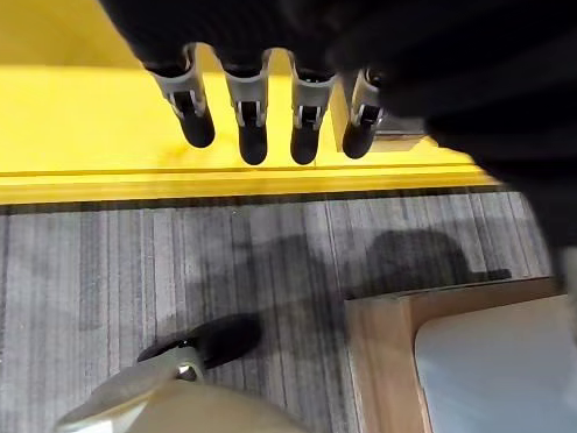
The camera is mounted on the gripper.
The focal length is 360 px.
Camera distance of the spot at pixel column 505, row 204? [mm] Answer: 752 mm.
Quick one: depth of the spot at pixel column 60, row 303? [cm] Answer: 53.7 cm.
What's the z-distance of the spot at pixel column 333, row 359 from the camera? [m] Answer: 0.597 m.
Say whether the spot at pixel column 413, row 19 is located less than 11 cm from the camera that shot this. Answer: Yes.
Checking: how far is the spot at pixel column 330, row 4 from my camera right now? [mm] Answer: 63 mm.
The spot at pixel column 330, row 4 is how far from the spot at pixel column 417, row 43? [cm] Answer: 1.6 cm.
